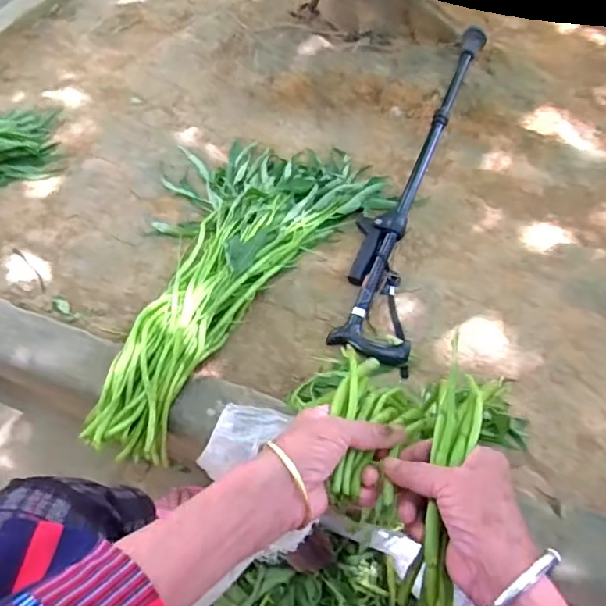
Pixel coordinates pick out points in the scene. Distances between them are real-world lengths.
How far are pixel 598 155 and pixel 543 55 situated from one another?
0.362m

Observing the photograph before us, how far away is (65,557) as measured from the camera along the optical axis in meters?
0.312

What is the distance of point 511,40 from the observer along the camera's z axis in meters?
1.280

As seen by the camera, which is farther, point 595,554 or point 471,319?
point 471,319

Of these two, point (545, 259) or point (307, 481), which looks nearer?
point (307, 481)

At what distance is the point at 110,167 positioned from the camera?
3.445ft

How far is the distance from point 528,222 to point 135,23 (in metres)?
1.016

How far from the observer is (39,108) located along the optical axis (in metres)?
1.149

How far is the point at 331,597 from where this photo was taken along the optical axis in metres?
0.673

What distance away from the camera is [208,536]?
0.317m

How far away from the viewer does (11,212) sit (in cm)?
97.4

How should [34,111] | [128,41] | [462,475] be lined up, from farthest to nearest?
1. [128,41]
2. [34,111]
3. [462,475]

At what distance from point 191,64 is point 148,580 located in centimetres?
116.4

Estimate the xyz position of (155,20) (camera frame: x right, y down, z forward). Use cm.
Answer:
(-34.8, -66.7, 133.0)

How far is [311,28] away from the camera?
3.898 feet

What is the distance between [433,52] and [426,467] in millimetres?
1011

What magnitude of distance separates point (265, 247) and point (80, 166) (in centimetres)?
43.6

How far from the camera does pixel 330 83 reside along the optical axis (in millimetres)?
1121

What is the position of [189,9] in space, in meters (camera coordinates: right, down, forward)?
(-0.271, -0.700, 1.345)

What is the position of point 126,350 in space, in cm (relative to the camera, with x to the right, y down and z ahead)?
(-23.0, 6.2, 73.4)

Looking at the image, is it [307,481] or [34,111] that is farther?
[34,111]

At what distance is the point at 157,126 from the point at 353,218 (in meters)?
0.462

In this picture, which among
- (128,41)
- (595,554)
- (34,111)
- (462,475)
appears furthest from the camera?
(128,41)
